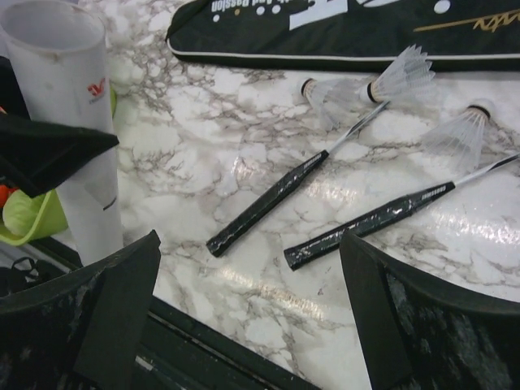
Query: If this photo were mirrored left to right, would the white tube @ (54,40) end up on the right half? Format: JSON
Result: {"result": "yes"}
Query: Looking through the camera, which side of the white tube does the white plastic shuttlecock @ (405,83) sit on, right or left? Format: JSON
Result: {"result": "right"}
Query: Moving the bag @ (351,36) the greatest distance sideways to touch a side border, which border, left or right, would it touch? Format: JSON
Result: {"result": "left"}
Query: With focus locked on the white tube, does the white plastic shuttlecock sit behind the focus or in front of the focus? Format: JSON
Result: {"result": "behind the focus"}
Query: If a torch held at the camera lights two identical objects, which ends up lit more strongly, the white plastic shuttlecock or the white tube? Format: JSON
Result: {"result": "the white tube"}
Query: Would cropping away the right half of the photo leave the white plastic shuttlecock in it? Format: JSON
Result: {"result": "no"}
